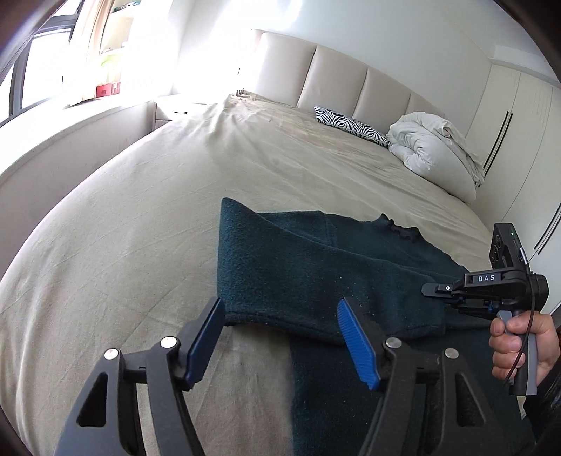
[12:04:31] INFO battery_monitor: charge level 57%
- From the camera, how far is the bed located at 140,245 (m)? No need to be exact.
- Approximately 0.19 m.
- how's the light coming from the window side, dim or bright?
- very bright, a bit washed out
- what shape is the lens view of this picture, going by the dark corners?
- it's rounded, with dark curved corners cutting off the edges.
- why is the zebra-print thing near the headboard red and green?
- it isn't red and green, it's black and white.
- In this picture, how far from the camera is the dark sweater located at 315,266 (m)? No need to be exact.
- Approximately 0.22 m.
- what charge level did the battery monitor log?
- 57%
